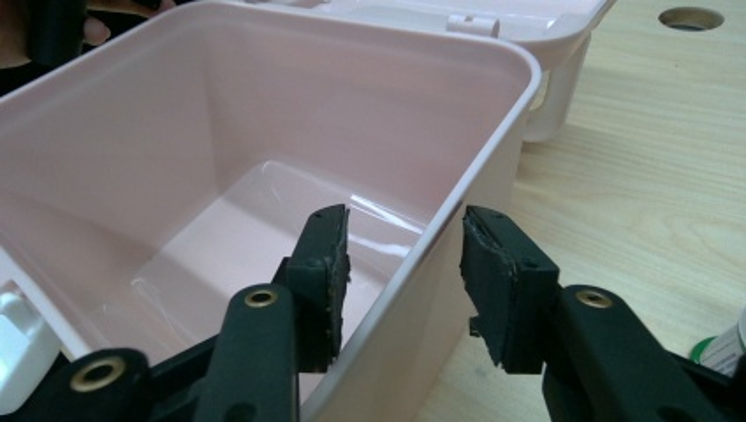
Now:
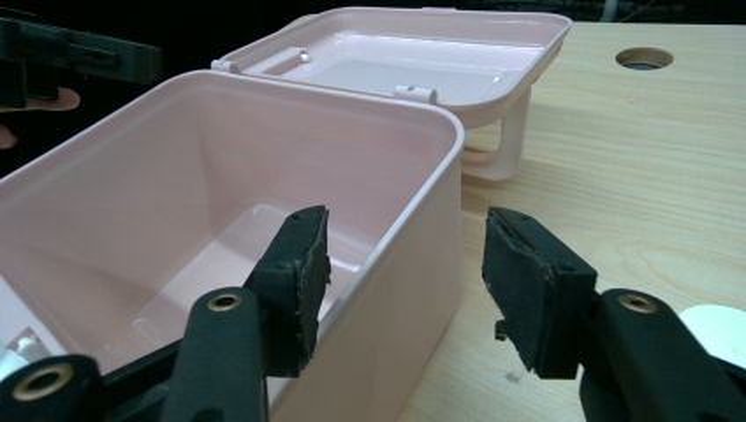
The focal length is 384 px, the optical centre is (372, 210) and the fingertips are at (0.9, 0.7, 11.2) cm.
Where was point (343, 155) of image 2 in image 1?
[377, 104]
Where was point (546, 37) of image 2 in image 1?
out of view
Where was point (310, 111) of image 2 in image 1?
[341, 49]
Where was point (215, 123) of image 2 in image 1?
[225, 64]
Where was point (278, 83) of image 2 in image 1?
[305, 14]
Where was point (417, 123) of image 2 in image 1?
[480, 63]
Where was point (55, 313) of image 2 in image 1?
[46, 269]
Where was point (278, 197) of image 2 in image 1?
[291, 154]
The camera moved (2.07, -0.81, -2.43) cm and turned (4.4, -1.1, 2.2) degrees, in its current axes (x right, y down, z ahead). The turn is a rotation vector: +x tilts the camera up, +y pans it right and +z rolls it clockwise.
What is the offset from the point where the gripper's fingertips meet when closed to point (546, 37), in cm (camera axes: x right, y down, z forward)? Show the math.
Same point in image 1: out of view, so can't triangulate
Depth by eye: about 26.8 cm
Right of the camera: about 12.3 cm
Down from the camera: about -12.2 cm
Offset = (right, down, depth) - fingertips = (12.3, -12.2, 26.8) - (0.9, 0.7, 11.2) = (11.4, -12.9, 15.6) cm
Would closing now pinch that exact spot? no
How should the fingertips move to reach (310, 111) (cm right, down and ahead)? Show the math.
Same point in image 1: (341, 49)
Lens distortion: small
Without the rotation = (341, 49) rotated by (-4.4, 1.1, -2.2) degrees = (344, 84)
Shift in x = 344 - 310 = 34 px
Pixels from centre = 344 - 372 = -28 px
Depth = (focal length * move right - pixels from centre * move ahead) / shift = (384 * 2.07 - (-28) * (-2.43)) / 34 = (794.88 - 68.04) / 34 = 726.84 / 34 = 21.4 cm
Right of the camera = (x - centre x) * depth / focal length = (310 - 372) * 21.4 / 384 = -3.5 cm
Down from the camera = (y - centre y) * depth / focal length = (111 - 210) * 21.4 / 384 = -5.5 cm
Offset = (right, down, depth) - fingertips = (-3.5, -5.5, 21.4) - (0.9, 0.7, 11.2) = (-4.4, -6.2, 10.2) cm
Would closing now pinch that exact spot? no
